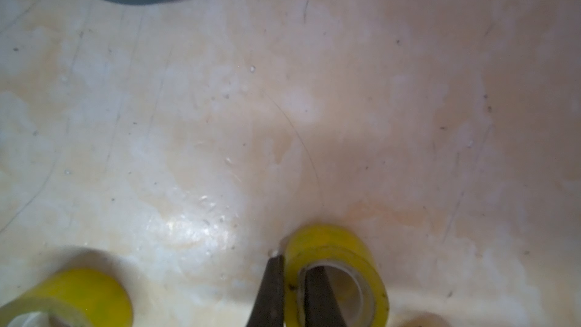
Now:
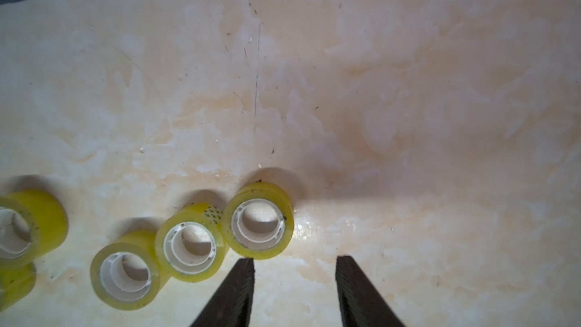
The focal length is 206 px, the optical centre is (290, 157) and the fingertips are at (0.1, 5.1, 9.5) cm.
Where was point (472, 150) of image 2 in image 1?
out of view
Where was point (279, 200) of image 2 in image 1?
out of view
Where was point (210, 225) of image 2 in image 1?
out of view
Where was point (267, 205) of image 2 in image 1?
out of view
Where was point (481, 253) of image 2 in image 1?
out of view
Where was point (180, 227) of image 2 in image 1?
out of view
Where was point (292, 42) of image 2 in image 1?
[523, 162]
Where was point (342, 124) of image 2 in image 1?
[552, 282]
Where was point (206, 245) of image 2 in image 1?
out of view
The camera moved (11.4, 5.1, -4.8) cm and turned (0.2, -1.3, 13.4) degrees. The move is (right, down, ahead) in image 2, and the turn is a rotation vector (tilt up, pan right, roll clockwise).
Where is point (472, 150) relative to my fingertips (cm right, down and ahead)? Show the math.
Match in image 1: out of view, so can't triangulate
Depth by eye ≈ 15.9 cm
Right of the camera = (x - centre x) × depth / focal length = (472 - 290) × 15.9 / 206 = 14.0 cm
Down from the camera = (y - centre y) × depth / focal length = (150 - 157) × 15.9 / 206 = -0.5 cm
From the fingertips = (right, down, depth) - fingertips = (14.0, -0.5, 15.9) - (0.1, 5.1, 9.5) = (13.9, -5.6, 6.4) cm
Is that point where the fingertips would close? no
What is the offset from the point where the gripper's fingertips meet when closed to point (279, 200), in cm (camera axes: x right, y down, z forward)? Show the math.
Match in image 1: out of view, so can't triangulate
Depth by eye ≈ 14.2 cm
Right of the camera ≈ -0.8 cm
Down from the camera ≈ 2.7 cm
From the fingertips = (right, down, depth) - fingertips = (-0.8, 2.7, 14.2) - (0.1, 5.1, 9.5) = (-0.9, -2.4, 4.7) cm
Is that point where the fingertips would close? no
